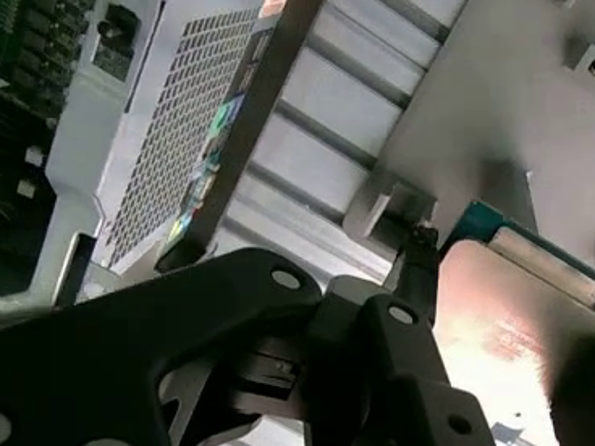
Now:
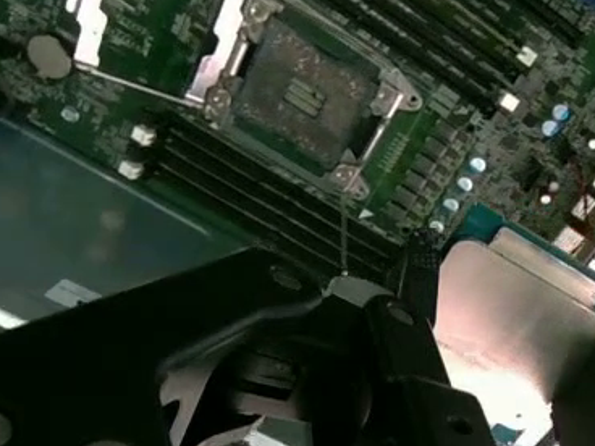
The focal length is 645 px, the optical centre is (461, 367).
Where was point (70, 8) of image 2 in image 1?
out of view
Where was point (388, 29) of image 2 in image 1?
out of view
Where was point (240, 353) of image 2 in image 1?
on the gripper
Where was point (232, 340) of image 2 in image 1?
on the gripper
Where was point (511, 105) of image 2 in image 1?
out of view
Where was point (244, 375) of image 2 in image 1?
on the gripper
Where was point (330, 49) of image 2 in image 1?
out of view
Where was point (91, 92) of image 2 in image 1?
out of view
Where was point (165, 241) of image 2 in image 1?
out of view
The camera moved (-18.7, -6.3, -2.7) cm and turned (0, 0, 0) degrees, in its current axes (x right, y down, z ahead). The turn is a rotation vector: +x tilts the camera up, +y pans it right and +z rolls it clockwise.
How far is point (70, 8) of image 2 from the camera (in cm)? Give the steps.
In image 1: out of view, so can't triangulate
Estimated depth ~ 26.0 cm
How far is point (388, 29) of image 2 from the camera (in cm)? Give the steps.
In image 1: out of view, so can't triangulate
Estimated depth ~ 30.8 cm
